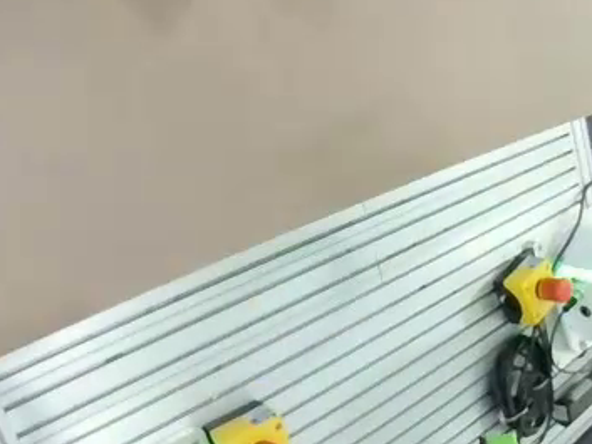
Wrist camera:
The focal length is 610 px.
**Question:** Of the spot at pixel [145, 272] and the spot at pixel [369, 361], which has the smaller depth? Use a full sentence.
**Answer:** Between the spot at pixel [145, 272] and the spot at pixel [369, 361], the one more in the foreground is the spot at pixel [145, 272].

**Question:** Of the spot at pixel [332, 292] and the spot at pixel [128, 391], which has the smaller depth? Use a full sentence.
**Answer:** Between the spot at pixel [332, 292] and the spot at pixel [128, 391], the one more in the foreground is the spot at pixel [128, 391].

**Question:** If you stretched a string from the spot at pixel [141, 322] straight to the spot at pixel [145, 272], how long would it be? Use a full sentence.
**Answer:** The segment joining the spot at pixel [141, 322] and the spot at pixel [145, 272] has a length of 159 millimeters.

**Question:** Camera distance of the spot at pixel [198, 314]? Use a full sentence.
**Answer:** Measured from the camera, the spot at pixel [198, 314] is 637 millimeters away.

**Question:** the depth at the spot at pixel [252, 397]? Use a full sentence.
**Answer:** By my estimate, the spot at pixel [252, 397] is 670 millimeters from the camera.

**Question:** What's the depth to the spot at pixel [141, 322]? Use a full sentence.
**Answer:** Measured from the camera, the spot at pixel [141, 322] is 605 millimeters away.

